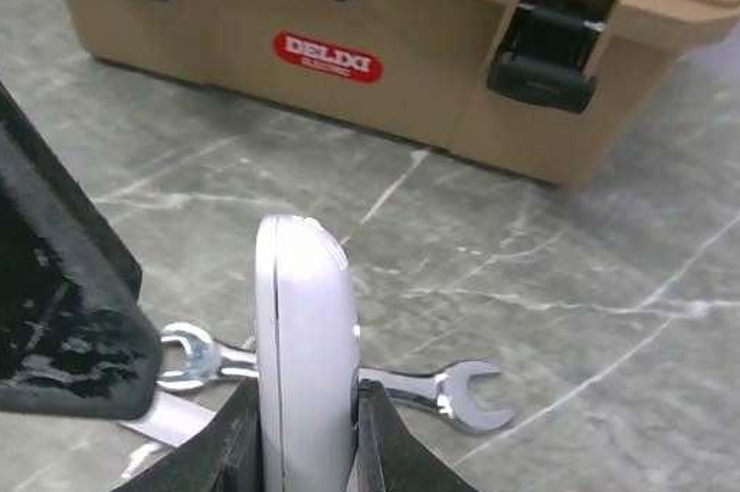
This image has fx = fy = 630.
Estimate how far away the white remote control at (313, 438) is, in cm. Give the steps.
Actual size ~ 1.5 cm
Edges: (263, 440), (355, 438)
Size in the image = sqrt((355 - 263)**2 + (440 - 438)**2) = 92 px
Depth = focal length * actual size / size in the image = 630 * 1.5 / 92 = 10.3 cm
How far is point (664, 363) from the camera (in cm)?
42.1
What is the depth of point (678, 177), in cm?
51.0
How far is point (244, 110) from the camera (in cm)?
49.2
